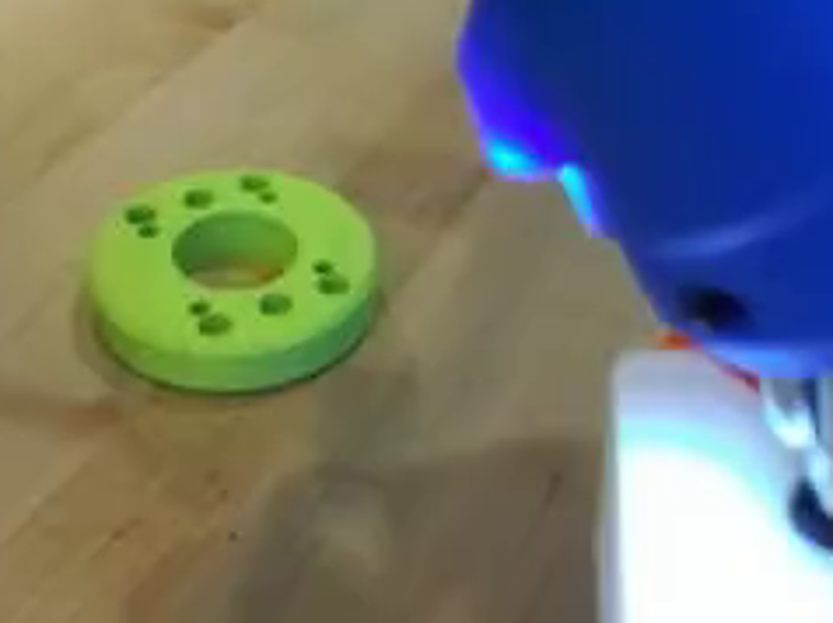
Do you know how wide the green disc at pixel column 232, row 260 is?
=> Probably around 8.4 cm.
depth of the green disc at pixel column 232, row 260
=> Its depth is about 41.3 cm.
